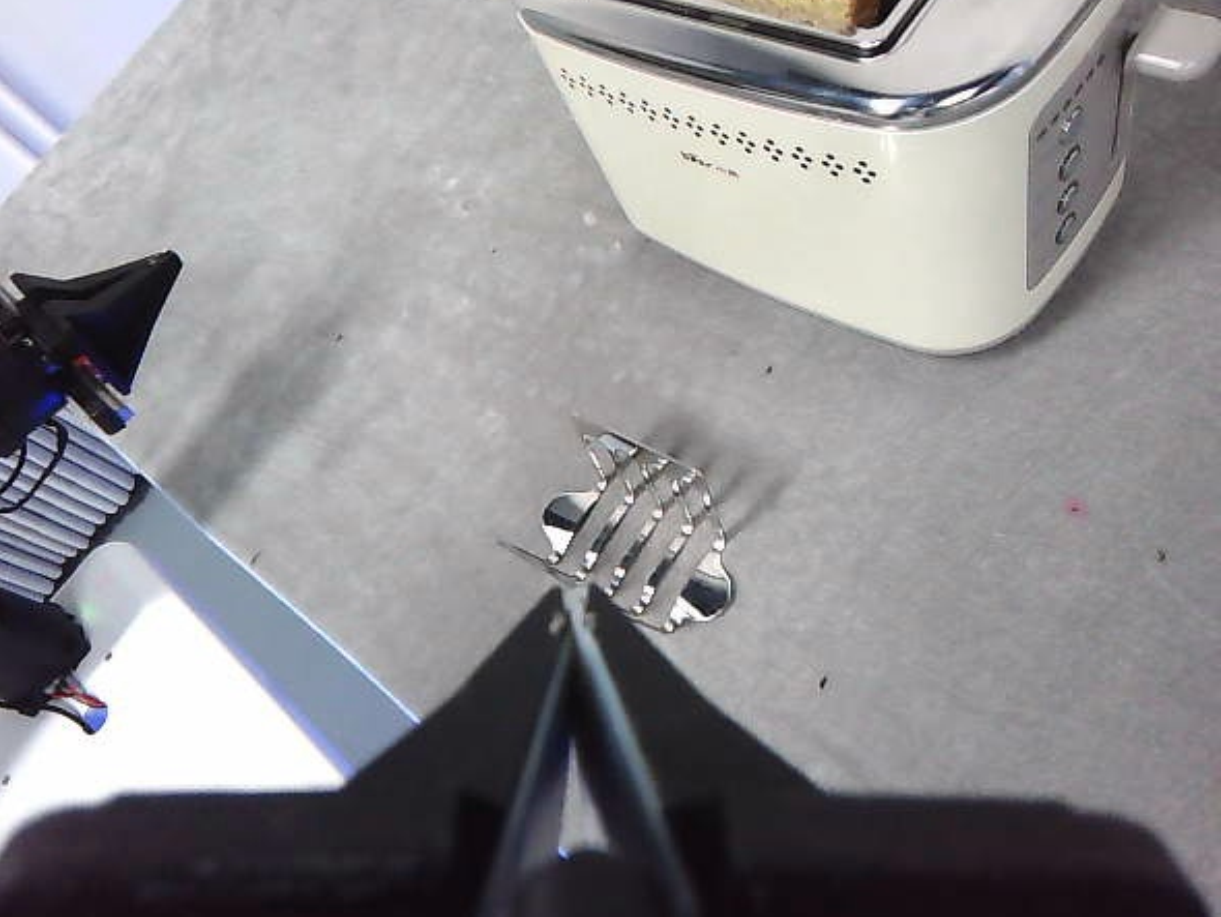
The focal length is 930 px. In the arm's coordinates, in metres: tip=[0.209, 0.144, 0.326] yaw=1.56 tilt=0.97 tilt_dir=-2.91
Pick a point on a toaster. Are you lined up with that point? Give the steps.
Toaster: pixel (870, 143)
Where the gripper would land, going straight down: (828, 900)
Gap right in the picture ≈ 0.061 m
Gap up in the picture ≈ 0.221 m
Picture right, in the arm's axes = (cos(yaw), sin(yaw)) = (cos(1.56), sin(1.56)) = (0.011, 1.000)
Picture up, in the arm's axes = (-sin(yaw), cos(yaw)) = (-1.000, 0.011)
Move = gap right × picture right + gap up × picture up = 0.061 × (0.011, 1.000) + 0.221 × (-1.000, 0.011) = (-0.220, 0.063) m
Target = tip + move = (0.209, 0.144) + (-0.220, 0.063) = (-0.011, 0.207) m
Length of the move = √((-0.220)² + 0.063²) = 0.229 m
Lined up (within 0.02 m)? 0.229 ≥ 0.02, so no
